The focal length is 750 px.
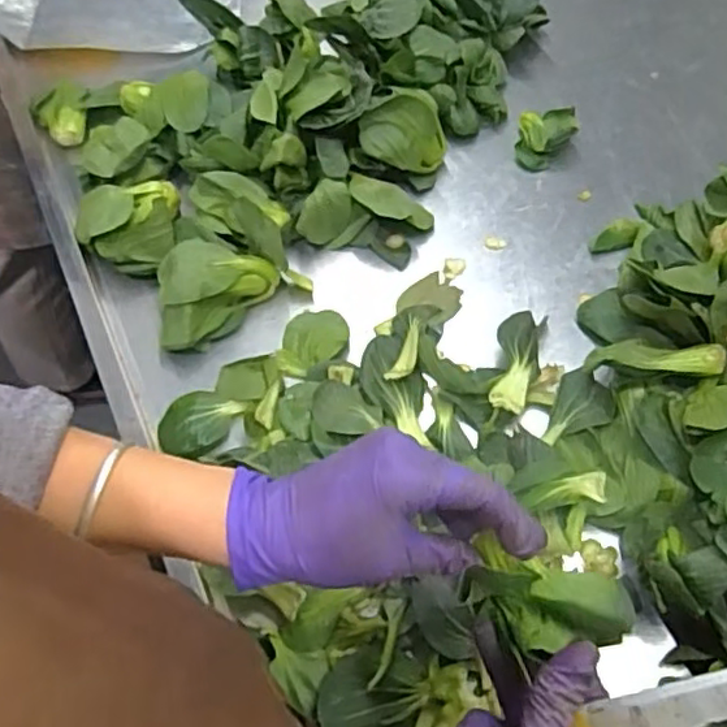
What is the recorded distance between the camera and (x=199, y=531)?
1.272ft

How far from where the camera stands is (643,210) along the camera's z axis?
2.224ft

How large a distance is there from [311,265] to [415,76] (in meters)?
0.227

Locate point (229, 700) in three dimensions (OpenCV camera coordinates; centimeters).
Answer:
(-5.1, 13.0, 30.7)

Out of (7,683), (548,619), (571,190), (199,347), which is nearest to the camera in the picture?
(7,683)

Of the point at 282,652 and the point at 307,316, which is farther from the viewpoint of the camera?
the point at 307,316

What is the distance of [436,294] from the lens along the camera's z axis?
68.5cm

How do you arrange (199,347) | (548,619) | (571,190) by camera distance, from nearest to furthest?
(548,619) < (199,347) < (571,190)

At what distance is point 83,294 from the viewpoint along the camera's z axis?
0.705 m

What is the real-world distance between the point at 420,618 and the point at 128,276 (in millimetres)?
399

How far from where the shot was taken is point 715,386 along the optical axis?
0.551m

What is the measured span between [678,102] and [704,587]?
560mm

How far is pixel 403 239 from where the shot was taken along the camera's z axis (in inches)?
28.09

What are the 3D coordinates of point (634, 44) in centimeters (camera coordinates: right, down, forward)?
(31.7, -37.3, 84.0)

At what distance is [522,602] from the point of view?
38.8cm

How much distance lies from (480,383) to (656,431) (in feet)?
0.484

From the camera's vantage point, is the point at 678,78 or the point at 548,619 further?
the point at 678,78

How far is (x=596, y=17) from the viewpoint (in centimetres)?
87.7

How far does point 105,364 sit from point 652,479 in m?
0.455

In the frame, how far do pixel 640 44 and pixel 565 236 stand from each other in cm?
31.1

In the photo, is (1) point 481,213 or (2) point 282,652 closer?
(2) point 282,652

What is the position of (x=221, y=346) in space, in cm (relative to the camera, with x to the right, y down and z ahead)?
(-12.1, -1.6, 67.5)

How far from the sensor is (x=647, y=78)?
817 mm
